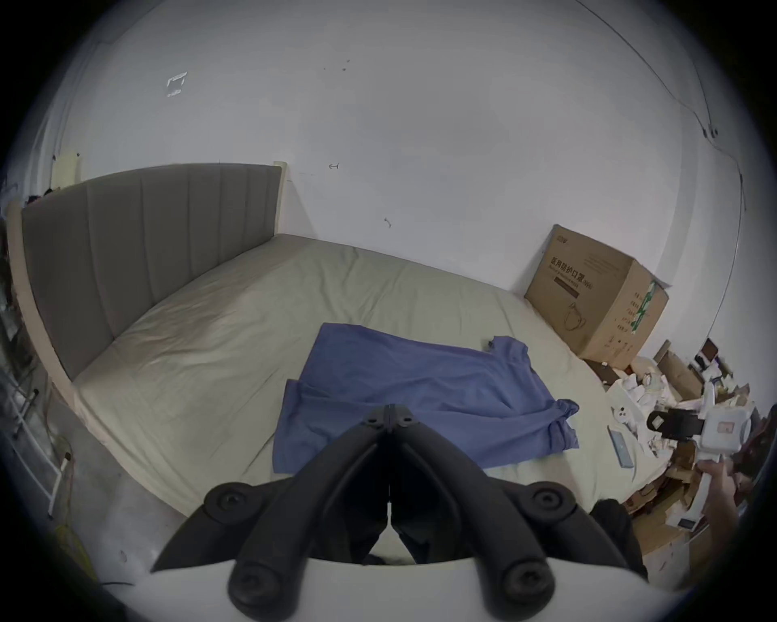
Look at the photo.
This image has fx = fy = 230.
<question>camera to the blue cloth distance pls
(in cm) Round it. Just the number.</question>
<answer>42</answer>
